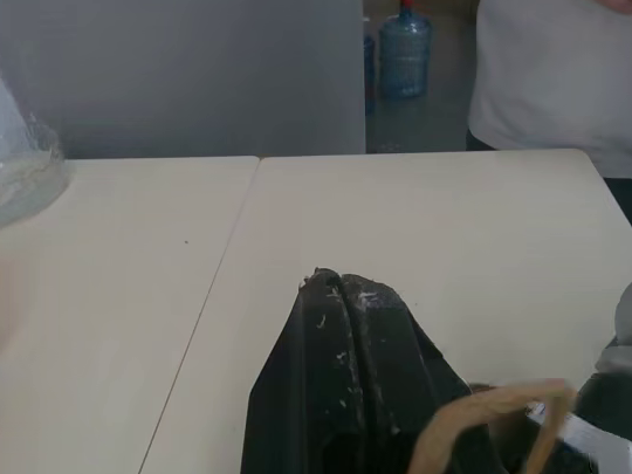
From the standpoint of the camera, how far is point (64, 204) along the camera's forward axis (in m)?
0.576

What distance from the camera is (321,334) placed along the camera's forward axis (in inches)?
2.69

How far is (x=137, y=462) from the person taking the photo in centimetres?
30.8

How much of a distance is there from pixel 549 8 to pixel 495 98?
12.5cm

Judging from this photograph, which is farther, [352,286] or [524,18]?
[524,18]

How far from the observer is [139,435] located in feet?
1.062

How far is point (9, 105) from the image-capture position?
689 mm

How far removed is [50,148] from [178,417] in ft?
1.436

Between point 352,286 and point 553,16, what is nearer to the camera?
point 352,286

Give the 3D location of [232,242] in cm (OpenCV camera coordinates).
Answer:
(-8.7, 0.6, 48.1)

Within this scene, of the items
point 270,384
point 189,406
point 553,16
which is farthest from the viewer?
point 553,16

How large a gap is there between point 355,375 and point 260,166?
0.544 m

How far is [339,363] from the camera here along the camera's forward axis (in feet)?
0.209

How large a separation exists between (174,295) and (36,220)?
0.257 metres

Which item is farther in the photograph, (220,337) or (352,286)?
(220,337)

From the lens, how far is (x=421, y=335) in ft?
0.238

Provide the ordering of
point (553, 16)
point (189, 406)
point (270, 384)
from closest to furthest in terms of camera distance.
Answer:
point (270, 384) < point (189, 406) < point (553, 16)

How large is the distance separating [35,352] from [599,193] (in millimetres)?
567

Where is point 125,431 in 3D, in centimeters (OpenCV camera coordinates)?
(-13.9, 14.3, 32.7)

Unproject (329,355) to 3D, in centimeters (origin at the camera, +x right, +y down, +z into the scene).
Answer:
(0.2, 1.7, 6.5)

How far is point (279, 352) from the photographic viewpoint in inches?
2.75

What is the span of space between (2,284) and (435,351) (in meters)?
0.526

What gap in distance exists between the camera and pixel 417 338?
0.233ft
